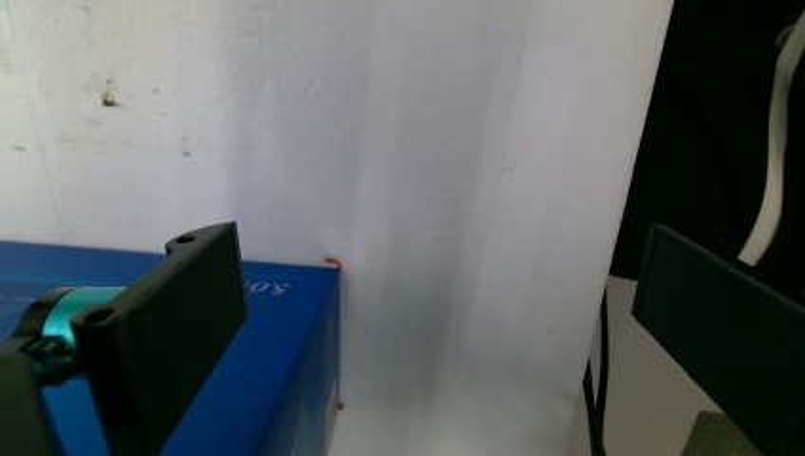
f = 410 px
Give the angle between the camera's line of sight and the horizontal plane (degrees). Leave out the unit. 71
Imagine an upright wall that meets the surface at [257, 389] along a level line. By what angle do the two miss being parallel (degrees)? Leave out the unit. 0
